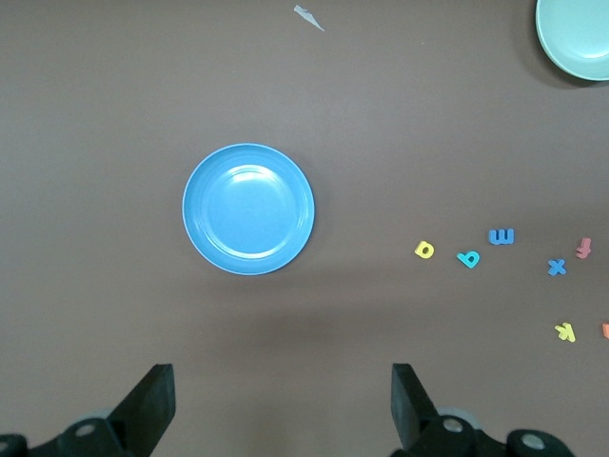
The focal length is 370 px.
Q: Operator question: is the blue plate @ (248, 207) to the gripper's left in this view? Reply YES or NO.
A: YES
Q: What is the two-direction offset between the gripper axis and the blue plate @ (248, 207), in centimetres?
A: Move 8.1 cm to the left and 6.6 cm up.
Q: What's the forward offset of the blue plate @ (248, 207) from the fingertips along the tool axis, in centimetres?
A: 41.3 cm or so.
